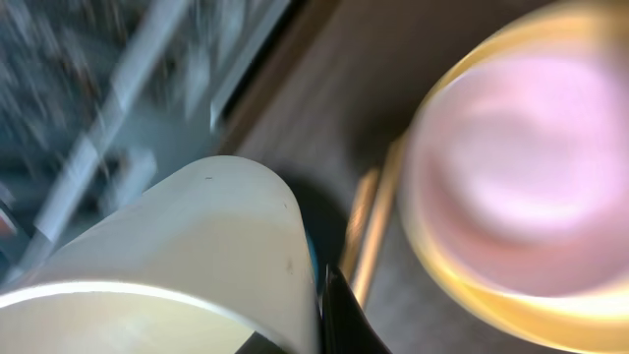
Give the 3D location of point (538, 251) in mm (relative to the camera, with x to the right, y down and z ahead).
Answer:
(144, 48, 200)

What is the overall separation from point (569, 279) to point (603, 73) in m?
0.13

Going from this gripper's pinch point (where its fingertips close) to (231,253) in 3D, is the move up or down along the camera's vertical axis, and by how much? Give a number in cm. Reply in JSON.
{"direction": "up", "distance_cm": 1.9}

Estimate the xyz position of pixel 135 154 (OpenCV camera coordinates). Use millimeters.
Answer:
(-113, -13, 203)

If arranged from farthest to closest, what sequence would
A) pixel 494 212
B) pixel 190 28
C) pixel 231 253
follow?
pixel 494 212, pixel 190 28, pixel 231 253

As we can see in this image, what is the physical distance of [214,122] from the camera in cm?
24.3

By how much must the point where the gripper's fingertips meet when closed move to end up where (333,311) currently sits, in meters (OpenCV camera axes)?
(0.005, -0.007, -0.030)

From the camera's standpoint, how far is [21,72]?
0.33 meters

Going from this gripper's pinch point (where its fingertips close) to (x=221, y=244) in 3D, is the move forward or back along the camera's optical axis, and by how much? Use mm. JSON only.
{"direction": "back", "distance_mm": 28}

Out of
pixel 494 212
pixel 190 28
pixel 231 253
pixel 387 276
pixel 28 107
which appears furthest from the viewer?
pixel 28 107

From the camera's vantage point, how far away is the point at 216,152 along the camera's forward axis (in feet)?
0.87

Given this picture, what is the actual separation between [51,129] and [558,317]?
1.489 ft

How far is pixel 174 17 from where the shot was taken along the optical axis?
0.558 ft

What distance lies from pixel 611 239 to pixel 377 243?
0.454ft

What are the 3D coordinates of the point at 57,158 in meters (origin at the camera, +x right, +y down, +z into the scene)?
(-0.255, -0.017, 0.317)

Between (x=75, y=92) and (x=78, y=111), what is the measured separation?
20 mm

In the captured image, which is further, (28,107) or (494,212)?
(28,107)

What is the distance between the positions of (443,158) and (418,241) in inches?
2.36

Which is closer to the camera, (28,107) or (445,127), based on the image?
(445,127)

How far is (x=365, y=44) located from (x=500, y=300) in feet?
0.65

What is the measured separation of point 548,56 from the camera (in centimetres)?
19.7

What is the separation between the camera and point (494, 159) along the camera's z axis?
0.21 m

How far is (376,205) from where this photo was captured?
0.23m

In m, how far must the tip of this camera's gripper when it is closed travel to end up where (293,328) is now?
0.04

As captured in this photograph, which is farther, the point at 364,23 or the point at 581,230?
the point at 364,23

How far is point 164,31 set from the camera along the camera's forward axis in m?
0.17

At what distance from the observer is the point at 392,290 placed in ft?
0.74
